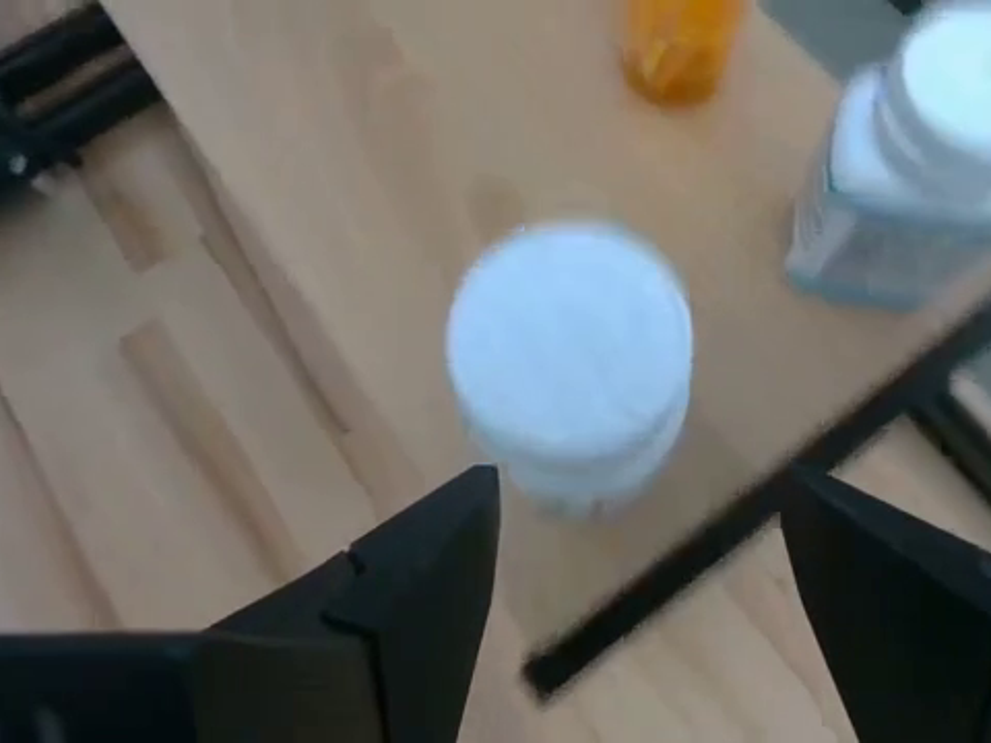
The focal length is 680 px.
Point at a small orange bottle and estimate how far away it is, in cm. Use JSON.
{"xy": [680, 40], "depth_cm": 21.0}
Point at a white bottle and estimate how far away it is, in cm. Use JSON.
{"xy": [958, 114], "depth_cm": 14.3}
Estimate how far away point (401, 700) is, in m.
0.066
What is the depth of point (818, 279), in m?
0.211
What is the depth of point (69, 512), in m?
0.356
